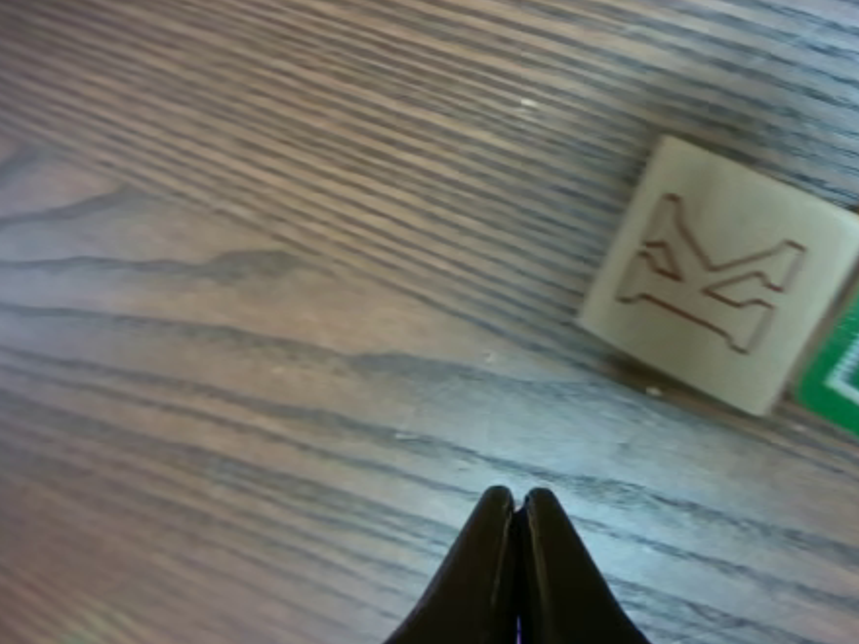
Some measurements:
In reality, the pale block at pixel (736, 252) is 2.9 centimeters wide.
